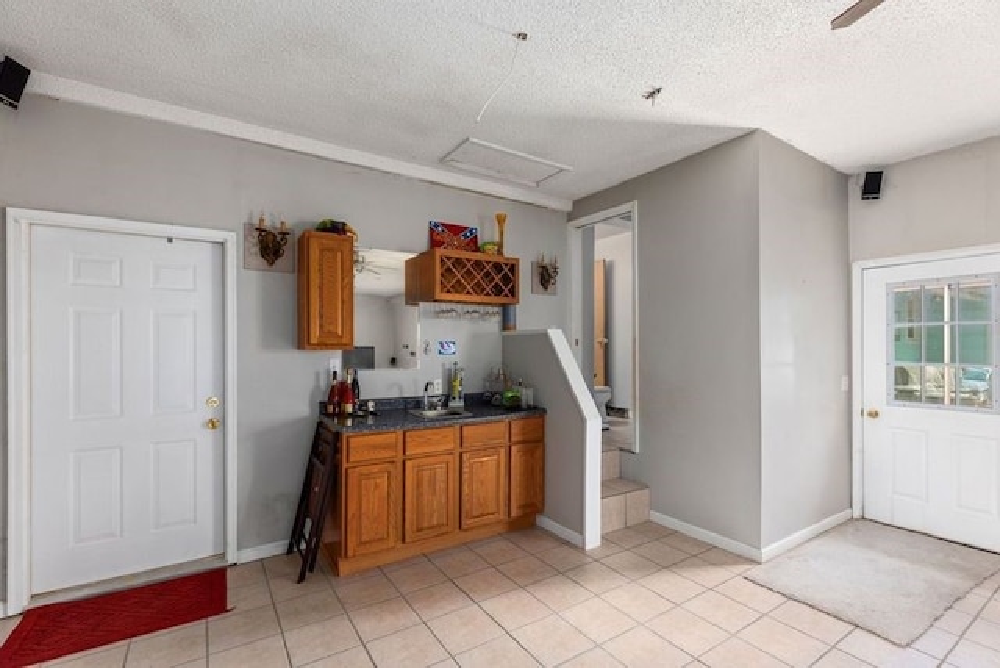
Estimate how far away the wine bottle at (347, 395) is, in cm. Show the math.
Opposite edges: (346, 369), (346, 415)
Physical size: about 30.7 cm
Size in the image = 415 - 369 = 46 px
Focal length: about 470 px
Distance from the camera = focal length * physical size / size in the image = 470 * 30.7 / 46 = 313.7 cm
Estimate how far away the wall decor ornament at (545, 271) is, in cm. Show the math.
Opposite edges: (545, 253), (545, 294)
Physical size: about 37.7 cm
Size in the image = 294 - 253 = 41 px
Distance from the camera = focal length * physical size / size in the image = 470 * 37.7 / 41 = 432.2 cm
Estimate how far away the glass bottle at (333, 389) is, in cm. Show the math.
Opposite edges: (333, 369), (332, 414)
Physical size: about 30.5 cm
Size in the image = sqrt((333 - 332)^2 + (414 - 369)^2) = 45 px
Distance from the camera = focal length * physical size / size in the image = 470 * 30.5 / 45 = 318.6 cm
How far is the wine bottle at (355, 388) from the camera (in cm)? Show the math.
Opposite edges: (352, 369), (357, 407)
Physical size: about 27.5 cm
Size in the image = sqrt((357 - 352)^2 + (407 - 369)^2) = 38 px
Distance from the camera = focal length * physical size / size in the image = 470 * 27.5 / 38 = 340.1 cm
